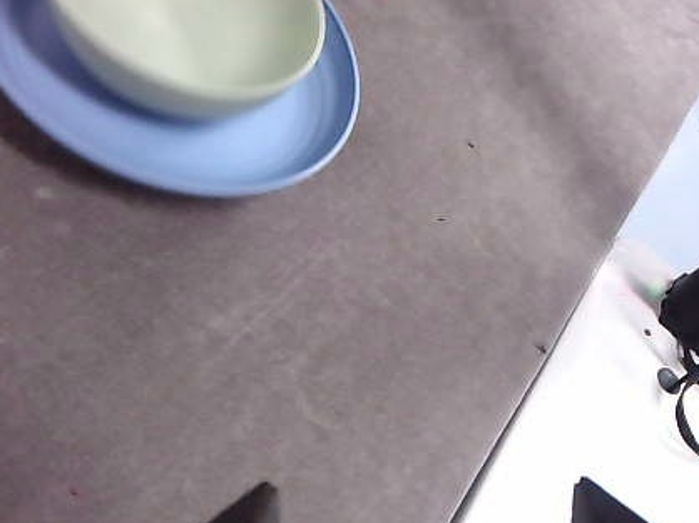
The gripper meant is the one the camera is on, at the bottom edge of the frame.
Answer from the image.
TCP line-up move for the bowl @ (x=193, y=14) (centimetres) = left by 14, up by 8
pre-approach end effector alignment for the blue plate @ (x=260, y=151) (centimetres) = left by 10, up by 1
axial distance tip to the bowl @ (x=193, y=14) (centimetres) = 39
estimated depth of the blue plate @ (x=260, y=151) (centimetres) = 44
